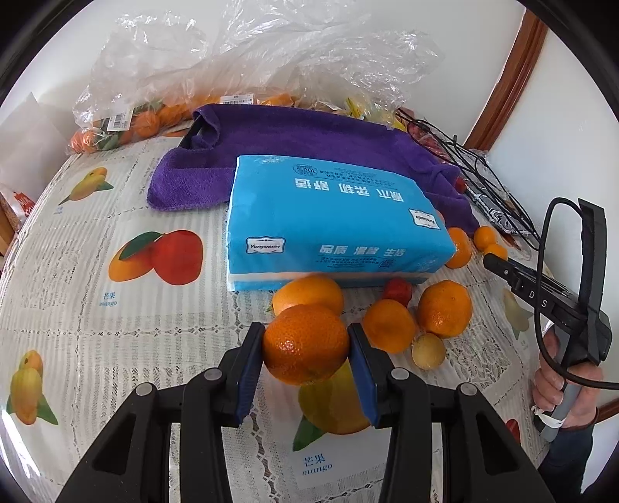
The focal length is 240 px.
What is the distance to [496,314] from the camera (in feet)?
0.635

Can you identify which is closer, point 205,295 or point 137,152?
point 205,295

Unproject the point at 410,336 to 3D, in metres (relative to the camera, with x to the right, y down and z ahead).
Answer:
(0.068, 0.044, 0.139)

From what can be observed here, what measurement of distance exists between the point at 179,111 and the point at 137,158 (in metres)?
0.129

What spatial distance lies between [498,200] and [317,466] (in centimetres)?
48.7

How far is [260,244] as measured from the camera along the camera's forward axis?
0.383ft

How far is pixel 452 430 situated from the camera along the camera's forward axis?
0.170 ft

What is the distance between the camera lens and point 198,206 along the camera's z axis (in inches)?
7.23

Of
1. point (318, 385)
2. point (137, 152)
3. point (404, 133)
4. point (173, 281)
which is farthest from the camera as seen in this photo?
point (404, 133)

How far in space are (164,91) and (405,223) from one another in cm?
36.2

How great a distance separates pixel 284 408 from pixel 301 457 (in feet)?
0.102

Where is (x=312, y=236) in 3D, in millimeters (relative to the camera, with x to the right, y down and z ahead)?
(4, -17, 121)

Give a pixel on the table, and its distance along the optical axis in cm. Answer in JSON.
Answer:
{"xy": [115, 348], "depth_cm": 11.1}

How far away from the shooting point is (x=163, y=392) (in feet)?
0.214

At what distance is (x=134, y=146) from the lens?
9.52 inches

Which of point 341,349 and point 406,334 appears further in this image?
point 406,334

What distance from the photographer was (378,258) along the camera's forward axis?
0.142 m

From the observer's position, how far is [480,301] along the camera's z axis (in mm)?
199
